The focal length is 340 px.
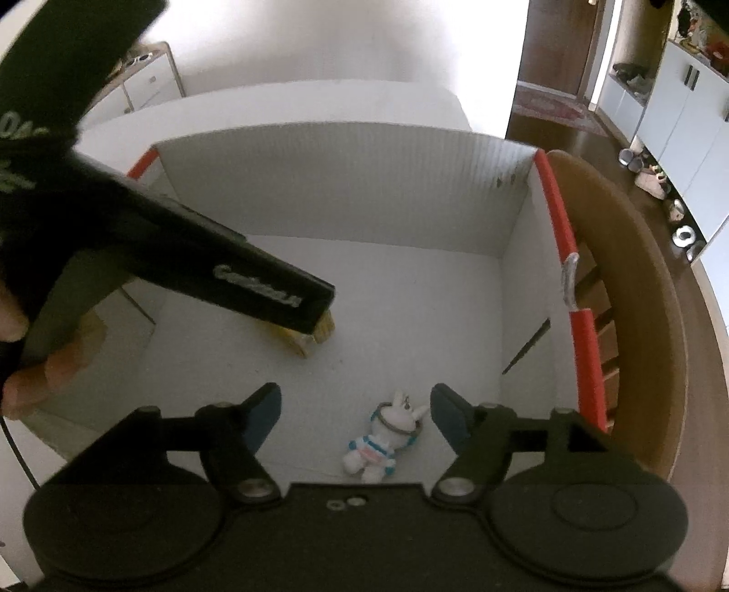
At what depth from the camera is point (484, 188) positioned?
19.2 centimetres

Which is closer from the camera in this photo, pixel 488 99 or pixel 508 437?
pixel 508 437

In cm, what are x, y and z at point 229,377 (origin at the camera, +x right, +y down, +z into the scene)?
(-8.3, 4.2, 20.8)

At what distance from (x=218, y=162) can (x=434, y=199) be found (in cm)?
15.0

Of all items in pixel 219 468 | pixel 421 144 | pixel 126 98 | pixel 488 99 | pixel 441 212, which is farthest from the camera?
pixel 488 99

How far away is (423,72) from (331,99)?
74.3 centimetres

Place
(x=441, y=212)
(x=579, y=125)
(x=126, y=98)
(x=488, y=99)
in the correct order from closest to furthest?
(x=441, y=212), (x=126, y=98), (x=488, y=99), (x=579, y=125)

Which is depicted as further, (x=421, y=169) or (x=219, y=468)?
(x=421, y=169)

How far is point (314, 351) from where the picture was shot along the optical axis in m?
0.213

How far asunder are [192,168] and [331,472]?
223 mm

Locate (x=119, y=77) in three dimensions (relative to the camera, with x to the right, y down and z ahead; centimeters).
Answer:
(-75.4, -74.5, 67.9)

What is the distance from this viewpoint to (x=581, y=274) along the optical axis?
31.0 centimetres

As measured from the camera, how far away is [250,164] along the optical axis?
0.673 feet

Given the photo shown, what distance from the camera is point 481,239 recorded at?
22.8 centimetres

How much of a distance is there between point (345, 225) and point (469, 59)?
100.5 centimetres

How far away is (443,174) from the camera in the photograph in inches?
7.54

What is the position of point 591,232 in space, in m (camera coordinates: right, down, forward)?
(0.239, -0.082, 0.280)

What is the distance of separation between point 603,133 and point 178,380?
8.470 feet

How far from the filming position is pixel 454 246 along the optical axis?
0.787 feet

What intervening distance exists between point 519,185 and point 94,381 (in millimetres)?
298

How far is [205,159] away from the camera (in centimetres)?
20.3

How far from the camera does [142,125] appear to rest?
0.436 m

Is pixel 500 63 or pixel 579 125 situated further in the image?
pixel 579 125
